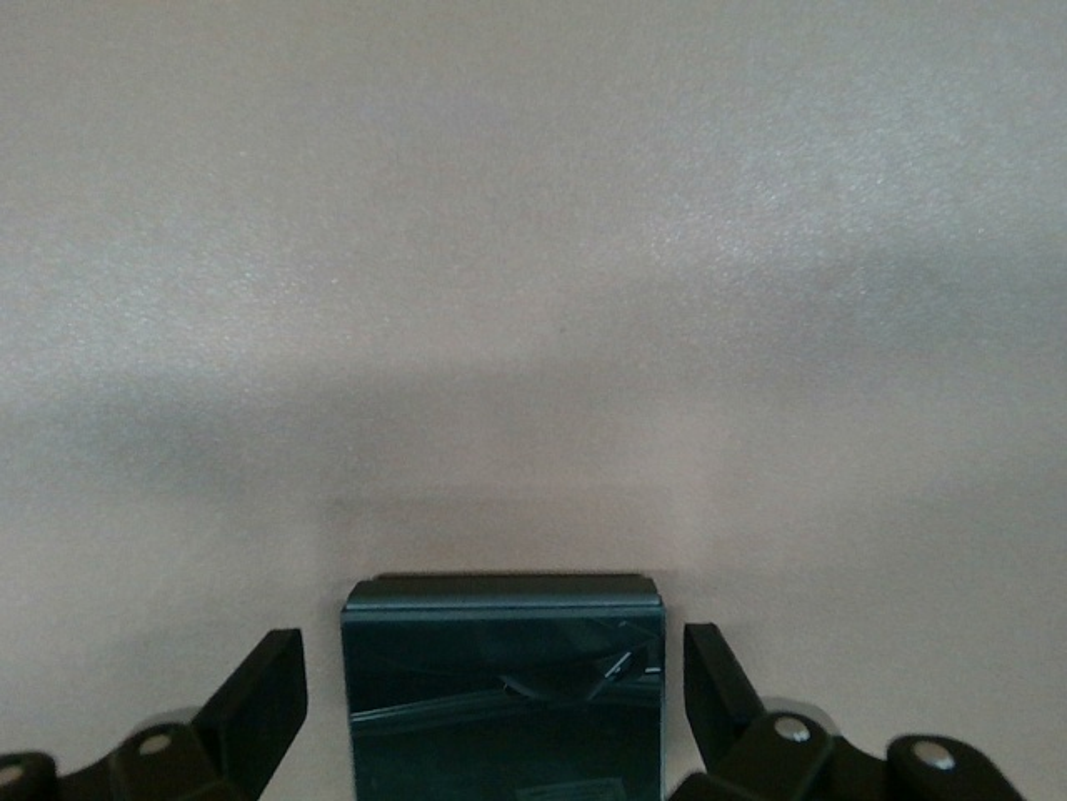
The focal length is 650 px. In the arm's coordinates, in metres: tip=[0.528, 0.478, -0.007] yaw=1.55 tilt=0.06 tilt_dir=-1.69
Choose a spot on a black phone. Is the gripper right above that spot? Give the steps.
Black phone: at (499, 701)
Where the gripper would land: (494, 638)
Error right in the picture ≈ 0.003 m
Error up in the picture ≈ -0.004 m
Picture right, in the arm's axes = (cos(yaw), sin(yaw)) = (cos(1.55), sin(1.55)) = (0.021, 1.000)
Picture up, in the arm's axes = (-sin(yaw), cos(yaw)) = (-1.000, 0.021)
Move = error right × picture right + error up × picture up = 0.003 × (0.021, 1.000) + (-0.004) × (-1.000, 0.021) = (0.004, 0.003) m
New position = tip + move = (0.528, 0.478) + (0.004, 0.003) = (0.532, 0.481) m
Distance to move = √(0.004² + 0.003²) = 0.005 m
Lined up (within 0.02 m)? 0.005 < 0.02, so yes
